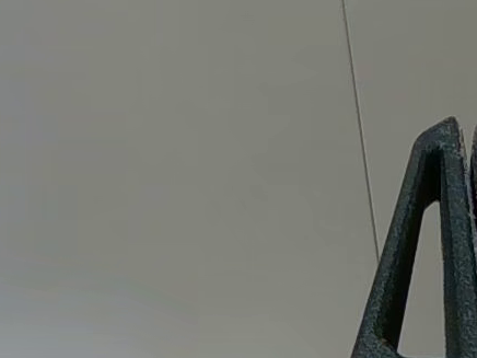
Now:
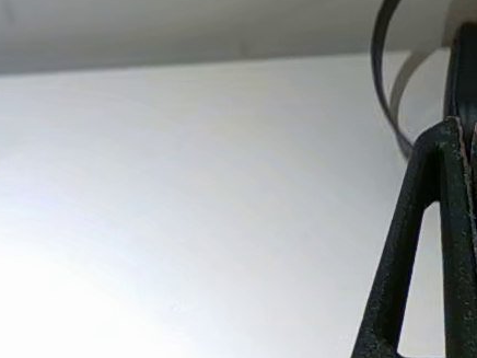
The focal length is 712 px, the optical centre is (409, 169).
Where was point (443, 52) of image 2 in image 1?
out of view
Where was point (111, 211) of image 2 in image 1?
out of view
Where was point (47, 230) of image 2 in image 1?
out of view
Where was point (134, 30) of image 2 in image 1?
out of view
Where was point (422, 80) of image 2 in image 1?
out of view
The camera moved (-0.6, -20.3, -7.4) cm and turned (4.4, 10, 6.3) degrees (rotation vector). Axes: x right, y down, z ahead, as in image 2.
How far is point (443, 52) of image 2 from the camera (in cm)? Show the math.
In image 1: out of view, so can't triangulate
Estimated depth ≈ 53.3 cm
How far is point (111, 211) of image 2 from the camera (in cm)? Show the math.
In image 1: out of view, so can't triangulate
Estimated depth ≈ 41.3 cm
